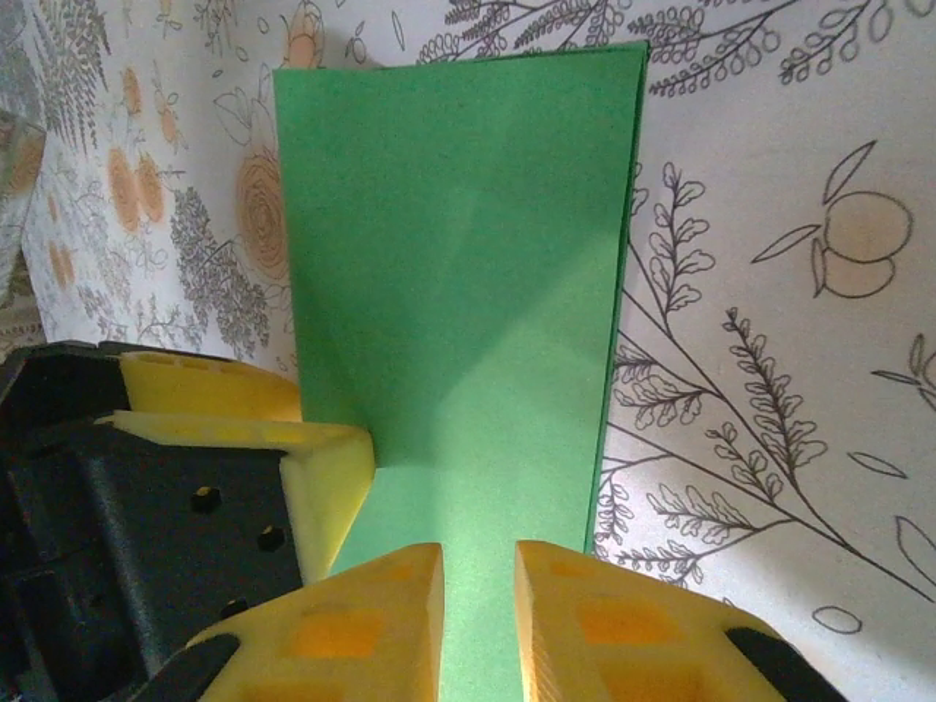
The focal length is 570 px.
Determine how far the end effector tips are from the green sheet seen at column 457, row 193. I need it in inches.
2.9

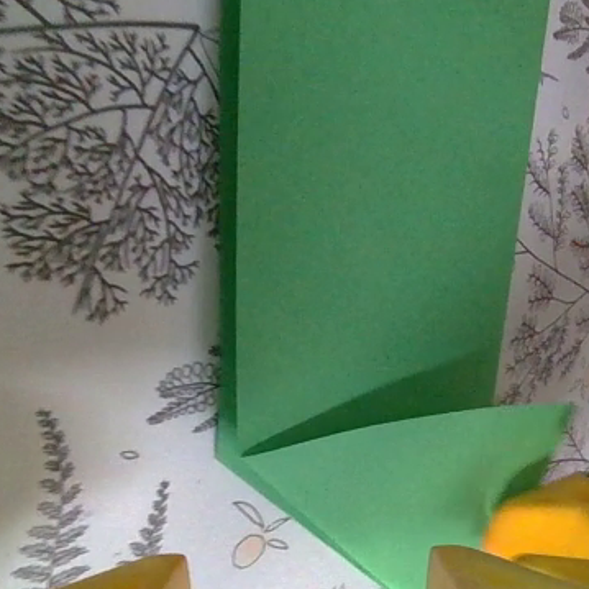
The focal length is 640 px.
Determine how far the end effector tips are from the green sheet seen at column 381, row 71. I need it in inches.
3.8

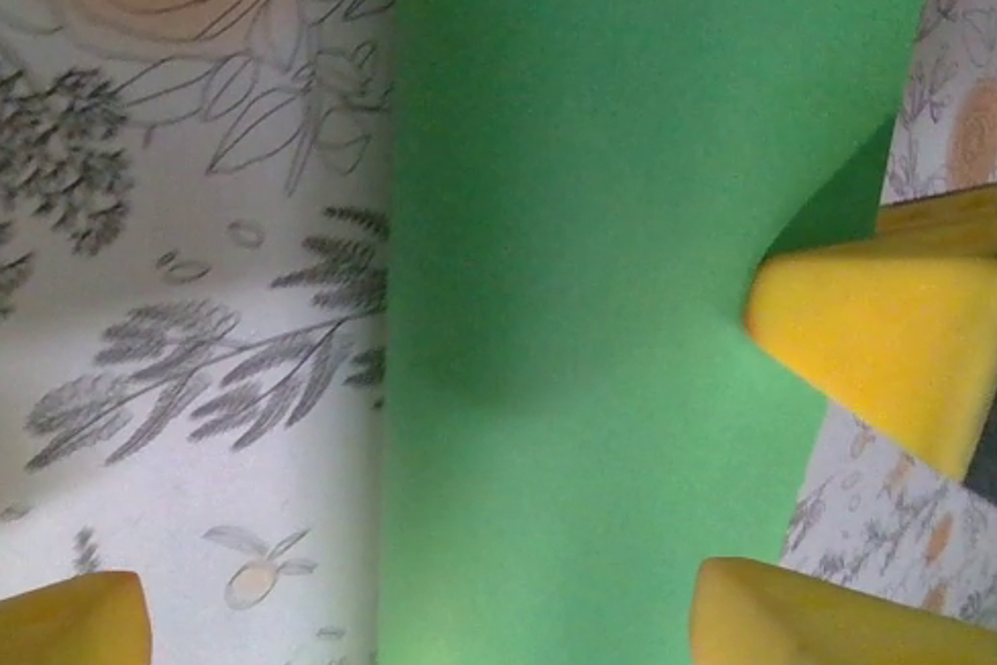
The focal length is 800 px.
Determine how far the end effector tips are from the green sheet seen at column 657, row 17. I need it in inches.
3.4

